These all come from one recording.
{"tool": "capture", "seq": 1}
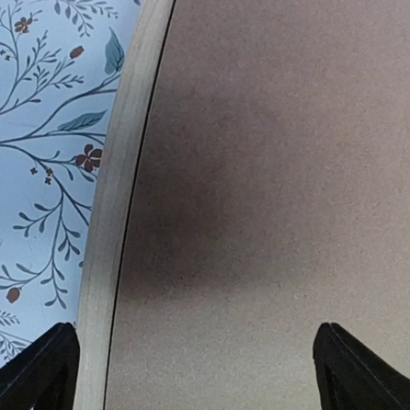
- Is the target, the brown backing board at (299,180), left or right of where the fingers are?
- Right.
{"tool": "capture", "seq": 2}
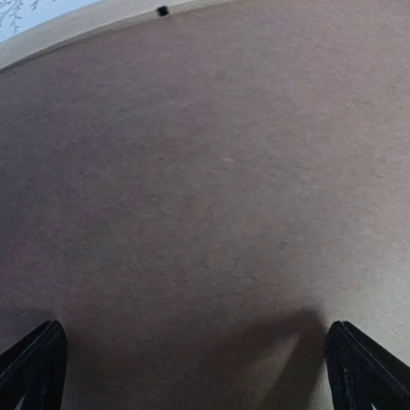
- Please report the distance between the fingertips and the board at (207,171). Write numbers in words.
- Seven centimetres.
